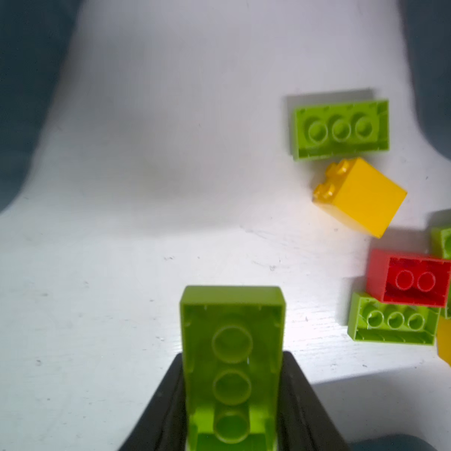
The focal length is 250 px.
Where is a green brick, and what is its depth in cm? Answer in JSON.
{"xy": [233, 318], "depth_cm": 7.6}
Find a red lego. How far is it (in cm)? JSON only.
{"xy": [408, 279], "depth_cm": 17.5}
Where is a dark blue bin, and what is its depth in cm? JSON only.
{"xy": [2, 41], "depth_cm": 10.4}
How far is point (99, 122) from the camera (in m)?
0.168
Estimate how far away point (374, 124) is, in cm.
17.5
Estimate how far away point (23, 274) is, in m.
0.176
